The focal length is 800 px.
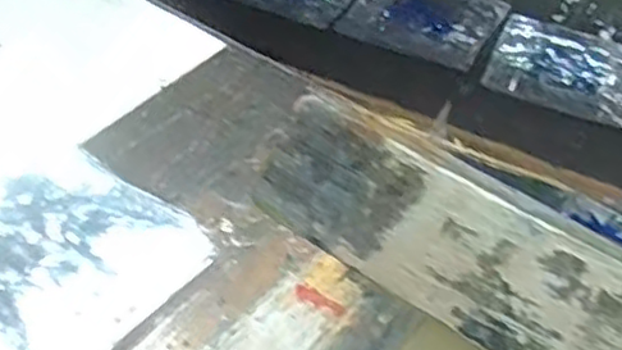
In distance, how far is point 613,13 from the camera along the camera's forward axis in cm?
156.6

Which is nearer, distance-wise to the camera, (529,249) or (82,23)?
(529,249)

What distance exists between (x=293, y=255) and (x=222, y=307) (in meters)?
0.076

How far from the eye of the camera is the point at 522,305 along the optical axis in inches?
8.02

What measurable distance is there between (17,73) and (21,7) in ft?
0.384

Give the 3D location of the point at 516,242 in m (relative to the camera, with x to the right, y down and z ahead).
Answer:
(0.051, 0.017, 0.205)

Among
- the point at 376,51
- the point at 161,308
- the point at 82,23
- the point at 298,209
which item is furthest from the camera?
the point at 376,51

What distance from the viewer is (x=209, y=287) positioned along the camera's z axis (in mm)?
591

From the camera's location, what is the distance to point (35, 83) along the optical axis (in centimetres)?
74.4

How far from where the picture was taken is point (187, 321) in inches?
22.48

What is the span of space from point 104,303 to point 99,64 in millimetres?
288

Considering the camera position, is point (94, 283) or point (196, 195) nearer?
point (94, 283)

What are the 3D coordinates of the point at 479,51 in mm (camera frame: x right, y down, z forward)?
(297, -218, 1435)

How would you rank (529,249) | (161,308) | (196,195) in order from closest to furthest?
(529,249), (161,308), (196,195)

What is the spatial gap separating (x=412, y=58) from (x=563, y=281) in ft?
4.142

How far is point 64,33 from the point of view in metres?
0.810

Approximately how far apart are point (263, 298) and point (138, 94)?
0.263m

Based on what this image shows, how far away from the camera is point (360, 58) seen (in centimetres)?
144.6

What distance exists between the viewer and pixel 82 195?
64.3 cm

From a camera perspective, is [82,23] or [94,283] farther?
[82,23]

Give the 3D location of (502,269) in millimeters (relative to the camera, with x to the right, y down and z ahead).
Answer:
(48, 24, 206)

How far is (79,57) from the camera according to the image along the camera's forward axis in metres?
0.781

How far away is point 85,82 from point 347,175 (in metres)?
0.578
